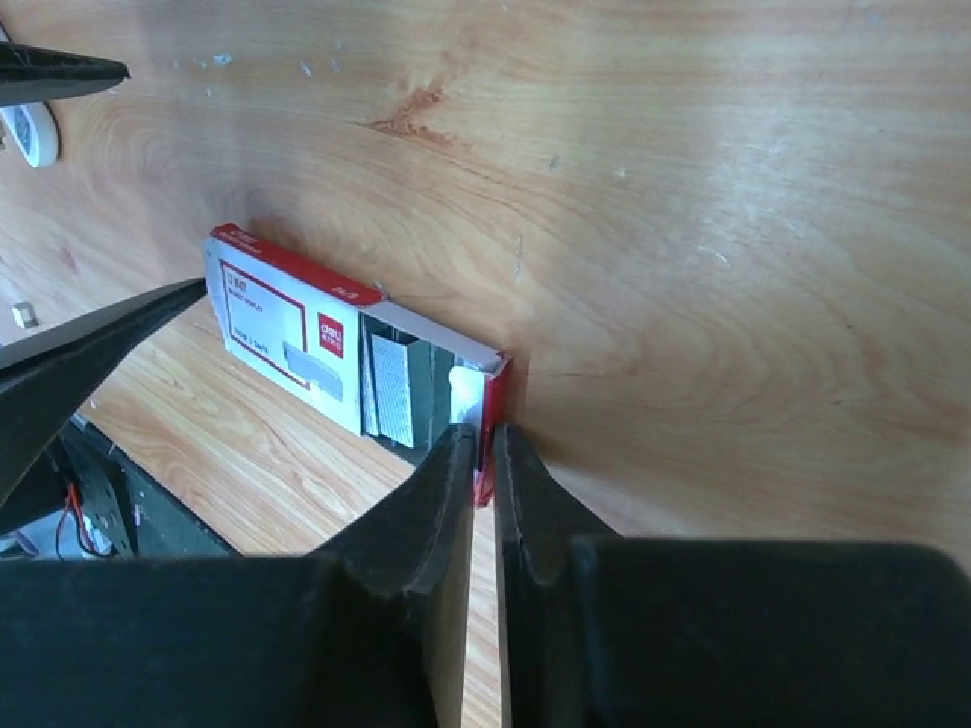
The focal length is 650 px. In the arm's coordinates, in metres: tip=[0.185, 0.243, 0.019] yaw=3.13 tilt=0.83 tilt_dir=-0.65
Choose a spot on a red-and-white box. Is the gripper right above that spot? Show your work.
Red-and-white box: pixel (393, 375)
Where the gripper would land: (486, 422)
Gap right in the image ≈ -0.021 m
Gap up in the image ≈ 0.011 m
Image right, in the arm's axes = (cos(yaw), sin(yaw)) = (cos(3.13), sin(3.13)) = (-1.000, 0.012)
Image up, in the arm's axes = (-sin(yaw), cos(yaw)) = (-0.012, -1.000)
Move = gap right × image right + gap up × image up = -0.021 × (-1.000, 0.012) + 0.011 × (-0.012, -1.000) = (0.021, -0.011) m
Goal = tip + move = (0.185, 0.243) + (0.021, -0.011) = (0.206, 0.232) m
Distance to move = √(0.021² + (-0.011)²) = 0.024 m
Lined up (within 0.02 m)? 0.024 ≥ 0.02, so no
